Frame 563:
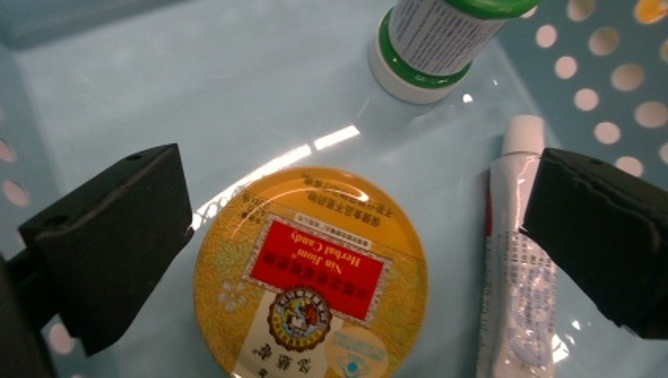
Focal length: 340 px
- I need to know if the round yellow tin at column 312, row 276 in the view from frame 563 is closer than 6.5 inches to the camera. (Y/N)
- Y
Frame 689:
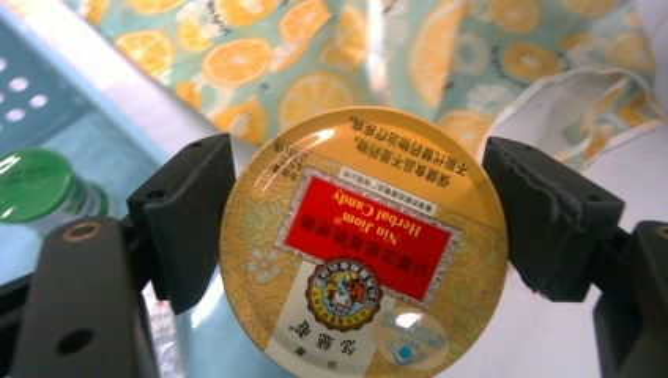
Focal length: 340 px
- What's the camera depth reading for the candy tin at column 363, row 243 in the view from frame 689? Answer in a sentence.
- The distance from the camera to the candy tin at column 363, row 243 in the view from frame 689 is 2.9 inches.
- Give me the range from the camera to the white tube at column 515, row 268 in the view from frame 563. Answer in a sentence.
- Along the camera's viewing axis, the white tube at column 515, row 268 in the view from frame 563 is 4.5 inches out.
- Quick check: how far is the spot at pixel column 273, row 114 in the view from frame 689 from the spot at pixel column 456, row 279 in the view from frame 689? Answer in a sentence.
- In the real scene, the spot at pixel column 273, row 114 in the view from frame 689 and the spot at pixel column 456, row 279 in the view from frame 689 are separated by 6.6 inches, point to point.
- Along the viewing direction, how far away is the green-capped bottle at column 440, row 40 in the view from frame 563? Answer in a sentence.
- The green-capped bottle at column 440, row 40 in the view from frame 563 sits 4.3 inches from the camera.
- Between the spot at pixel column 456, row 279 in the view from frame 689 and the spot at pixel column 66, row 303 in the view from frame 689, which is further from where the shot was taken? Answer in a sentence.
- Depth comparison of the spot at pixel column 66, row 303 in the view from frame 689 and the spot at pixel column 456, row 279 in the view from frame 689: the farther is the spot at pixel column 456, row 279 in the view from frame 689.
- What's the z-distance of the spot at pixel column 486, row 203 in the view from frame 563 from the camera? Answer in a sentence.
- The range from the camera to the spot at pixel column 486, row 203 in the view from frame 563 is 5.5 inches.
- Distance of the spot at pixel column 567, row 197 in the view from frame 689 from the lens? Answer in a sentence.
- Along the camera's viewing axis, the spot at pixel column 567, row 197 in the view from frame 689 is 2.6 inches out.
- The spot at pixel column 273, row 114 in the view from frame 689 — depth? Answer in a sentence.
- Looking through the camera, the spot at pixel column 273, row 114 in the view from frame 689 is about 8.4 inches away.
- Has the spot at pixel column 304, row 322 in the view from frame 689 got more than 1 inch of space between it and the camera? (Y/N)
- Y
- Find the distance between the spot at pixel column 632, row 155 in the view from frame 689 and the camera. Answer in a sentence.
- The picture puts the spot at pixel column 632, row 155 in the view from frame 689 at a depth of 10.8 inches.
